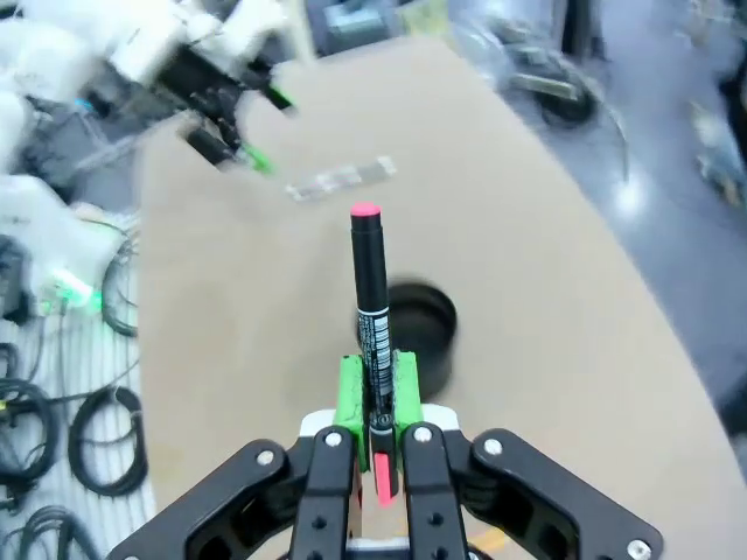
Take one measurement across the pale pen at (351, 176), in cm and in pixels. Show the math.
Physical size ≈ 14.4 cm
Opposite edges: (288, 195), (393, 164)
Size in the image = √((393 − 288)² + (195 − 164)²) = 109 px
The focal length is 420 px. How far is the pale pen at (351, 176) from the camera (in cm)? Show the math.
Distance = focal length × physical size ÷ size in the image = 420 × 14.4 ÷ 109 = 55.5 cm
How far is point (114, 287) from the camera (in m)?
0.659
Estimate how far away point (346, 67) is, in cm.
67.4
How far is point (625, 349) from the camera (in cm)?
38.9
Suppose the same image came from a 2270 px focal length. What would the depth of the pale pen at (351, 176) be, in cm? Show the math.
Distance = focal length × physical size ÷ size in the image = 2270 × 14.4 ÷ 109 = 299.9 cm
